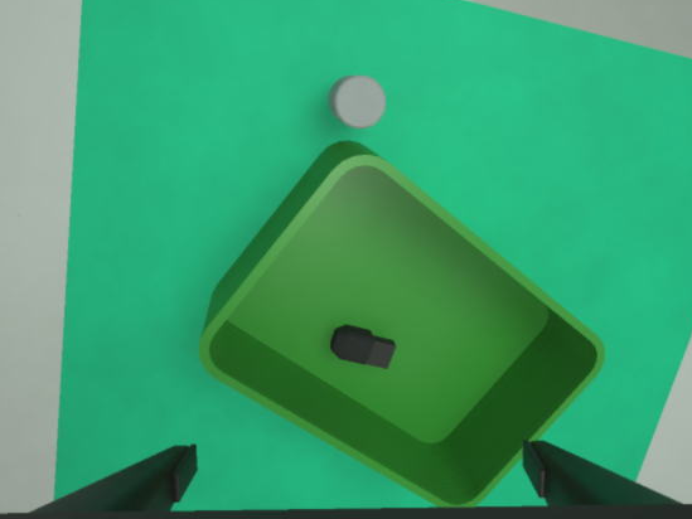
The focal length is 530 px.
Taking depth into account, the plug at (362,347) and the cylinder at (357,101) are 142 mm apart.
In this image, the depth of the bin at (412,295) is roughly 327 mm.
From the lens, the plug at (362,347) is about 314 mm away.
